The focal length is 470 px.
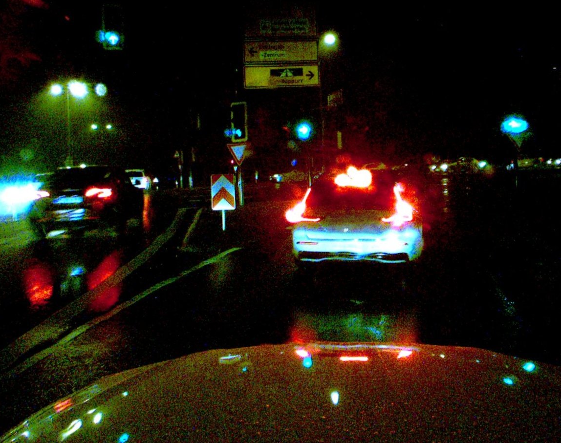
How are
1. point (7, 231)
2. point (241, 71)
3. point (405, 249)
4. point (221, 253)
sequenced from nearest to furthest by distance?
point (405, 249) → point (221, 253) → point (7, 231) → point (241, 71)

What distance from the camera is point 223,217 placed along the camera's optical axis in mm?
12985

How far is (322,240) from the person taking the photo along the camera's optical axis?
20.2ft

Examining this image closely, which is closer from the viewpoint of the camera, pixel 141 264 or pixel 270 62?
pixel 141 264

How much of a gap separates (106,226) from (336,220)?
20.5ft

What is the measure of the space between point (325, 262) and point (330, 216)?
1.90 feet

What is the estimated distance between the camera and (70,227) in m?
10.1

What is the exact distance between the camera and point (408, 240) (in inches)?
235

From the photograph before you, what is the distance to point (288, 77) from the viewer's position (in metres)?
15.2

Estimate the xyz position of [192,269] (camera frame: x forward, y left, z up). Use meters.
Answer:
(7.24, 1.24, -0.67)

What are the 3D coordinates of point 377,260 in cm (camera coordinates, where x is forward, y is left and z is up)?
(628, -132, -51)

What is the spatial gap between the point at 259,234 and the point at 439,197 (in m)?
9.80

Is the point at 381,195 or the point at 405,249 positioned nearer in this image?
the point at 405,249

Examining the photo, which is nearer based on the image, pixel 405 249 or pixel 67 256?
pixel 405 249

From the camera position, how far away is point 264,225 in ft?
35.6

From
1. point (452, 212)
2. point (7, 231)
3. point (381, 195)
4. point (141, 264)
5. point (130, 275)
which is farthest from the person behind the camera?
point (452, 212)

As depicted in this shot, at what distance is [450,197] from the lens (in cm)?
1727

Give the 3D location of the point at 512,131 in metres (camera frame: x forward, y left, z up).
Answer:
(18.29, -9.57, 3.62)

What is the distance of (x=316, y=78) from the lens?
15.2 m

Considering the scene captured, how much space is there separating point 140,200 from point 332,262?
9097mm

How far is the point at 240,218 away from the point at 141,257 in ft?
14.8

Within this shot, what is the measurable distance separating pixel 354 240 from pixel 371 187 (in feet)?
2.30

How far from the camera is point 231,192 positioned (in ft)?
34.2
